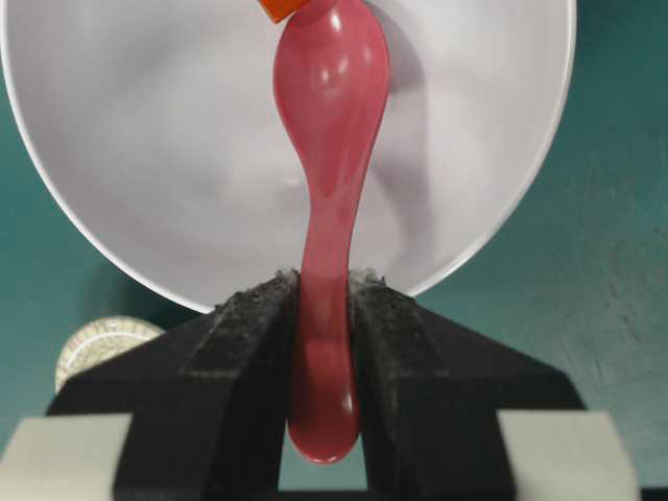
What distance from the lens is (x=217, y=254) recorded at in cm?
21.4

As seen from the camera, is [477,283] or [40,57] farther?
[477,283]

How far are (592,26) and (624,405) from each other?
13.5 centimetres

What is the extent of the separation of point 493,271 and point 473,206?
0.223 ft

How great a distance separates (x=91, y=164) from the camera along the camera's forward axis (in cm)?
21.0

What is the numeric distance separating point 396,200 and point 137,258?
81mm

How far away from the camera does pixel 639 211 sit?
0.767 feet

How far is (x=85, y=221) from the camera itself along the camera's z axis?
0.656 feet

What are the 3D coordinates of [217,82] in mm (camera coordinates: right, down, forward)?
(-38, -61, 232)

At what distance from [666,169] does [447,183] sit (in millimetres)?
85

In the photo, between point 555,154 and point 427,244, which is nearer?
point 427,244

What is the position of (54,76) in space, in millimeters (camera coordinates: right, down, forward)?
(-83, -56, 205)

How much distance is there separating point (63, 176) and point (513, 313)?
0.160 meters

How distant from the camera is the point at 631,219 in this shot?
0.770ft

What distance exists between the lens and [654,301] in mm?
239

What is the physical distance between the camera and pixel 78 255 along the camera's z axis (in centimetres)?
27.4

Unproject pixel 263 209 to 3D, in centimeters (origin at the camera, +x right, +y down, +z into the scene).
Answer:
(-2.2, -1.7, 22.9)

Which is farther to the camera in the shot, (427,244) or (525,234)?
(525,234)

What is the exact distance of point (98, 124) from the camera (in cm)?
21.4

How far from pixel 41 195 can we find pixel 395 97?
149 mm

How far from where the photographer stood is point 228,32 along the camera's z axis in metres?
0.227
